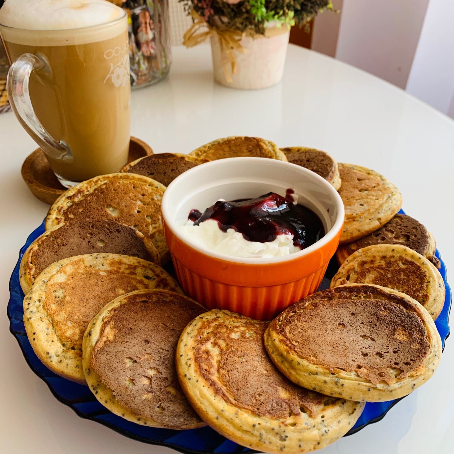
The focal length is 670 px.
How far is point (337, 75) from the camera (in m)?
0.669
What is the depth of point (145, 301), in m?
0.332
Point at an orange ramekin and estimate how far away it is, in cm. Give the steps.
Pixel: (249, 273)
Opposite edges: (163, 223), (336, 249)
Size in the image = √((336 - 163)² + (249 - 223)²) = 175 px
True size ≈ 8.9 cm
Depth = focal length · true size / size in the image = 670 · 8.9 / 175 = 34.1 cm
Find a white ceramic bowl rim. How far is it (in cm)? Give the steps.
Pixel: (245, 259)
Opposite edges: (161, 209), (343, 215)
Size in the image = √((343 - 161)² + (215 - 209)²) = 182 px
True size ≈ 9.1 cm
Depth = focal length · true size / size in the image = 670 · 9.1 / 182 = 33.5 cm
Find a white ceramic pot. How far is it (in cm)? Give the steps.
Pixel: (253, 62)
Opposite edges: (214, 73), (286, 52)
Size in the image = √((286 - 214)² + (73 - 52)²) = 75 px
True size ≈ 6.8 cm
Depth = focal length · true size / size in the image = 670 · 6.8 / 75 = 60.7 cm
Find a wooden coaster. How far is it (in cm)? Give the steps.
Pixel: (50, 181)
Opposite edges: (25, 181), (150, 147)
Size in the image = √((150 - 25)² + (181 - 147)²) = 130 px
True size ≈ 9.1 cm
Depth = focal length · true size / size in the image = 670 · 9.1 / 130 = 46.9 cm
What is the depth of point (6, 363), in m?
0.339
